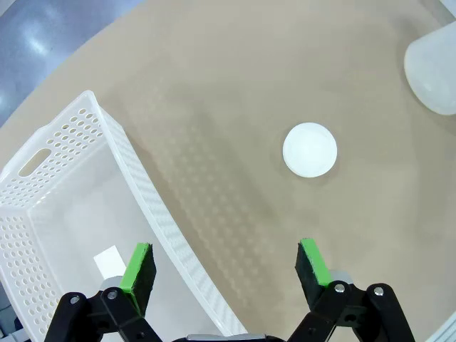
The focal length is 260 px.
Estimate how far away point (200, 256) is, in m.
0.249
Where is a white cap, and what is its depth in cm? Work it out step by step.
Pixel: (309, 144)
Endpoints: (309, 122), (309, 177)
Span in the image = 177 - 122 = 55 px
Actual span ≈ 5.4 cm
Distance from the camera = focal length × actual span / span in the image = 260 × 5.4 / 55 = 25.5 cm
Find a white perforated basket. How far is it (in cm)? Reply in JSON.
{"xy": [89, 199], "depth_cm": 26.8}
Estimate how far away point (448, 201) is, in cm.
22.5
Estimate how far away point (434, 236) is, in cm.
22.3
